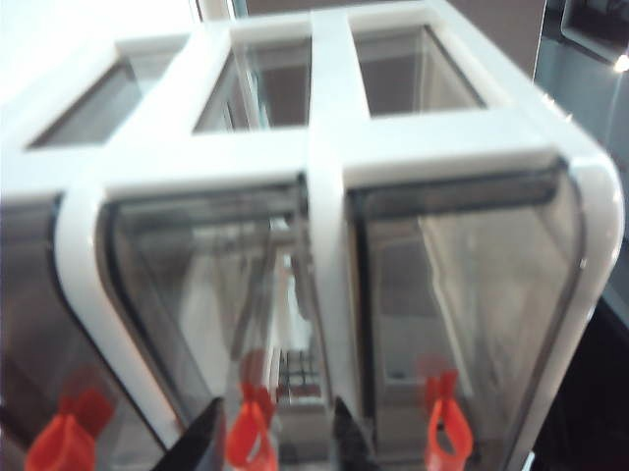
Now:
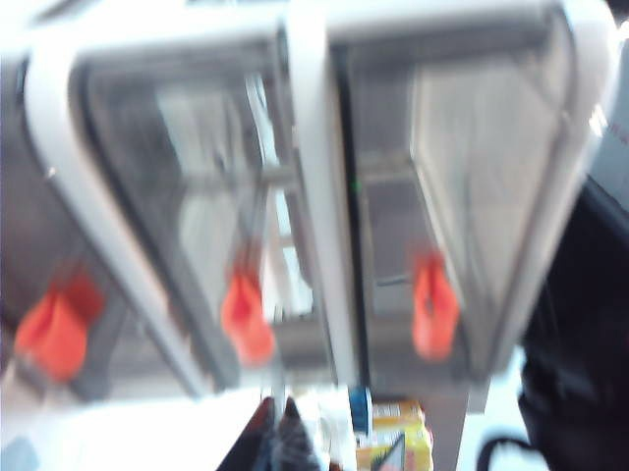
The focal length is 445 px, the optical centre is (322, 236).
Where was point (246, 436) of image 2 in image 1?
on the gripper
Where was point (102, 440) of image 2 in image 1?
out of view
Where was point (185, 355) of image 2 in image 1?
hidden
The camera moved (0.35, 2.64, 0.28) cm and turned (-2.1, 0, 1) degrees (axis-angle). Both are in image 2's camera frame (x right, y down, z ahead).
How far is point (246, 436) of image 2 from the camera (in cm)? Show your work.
In image 1: it moves with the camera, so can't triangulate
Estimated depth ≈ 8.2 cm
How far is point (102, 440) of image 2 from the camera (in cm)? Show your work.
In image 1: out of view, so can't triangulate
Estimated depth ≈ 17.9 cm
